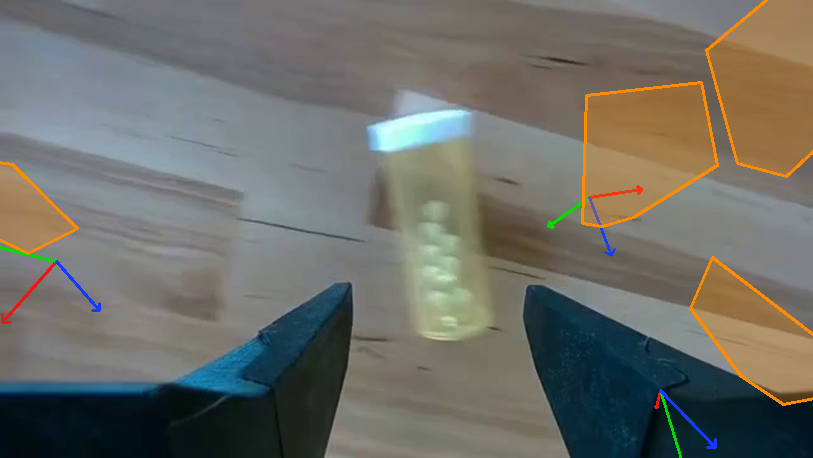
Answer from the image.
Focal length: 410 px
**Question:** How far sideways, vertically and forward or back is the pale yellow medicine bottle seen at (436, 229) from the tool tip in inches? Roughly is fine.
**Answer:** left by 0 inches, then up by 0 inches, then forward by 1 inch

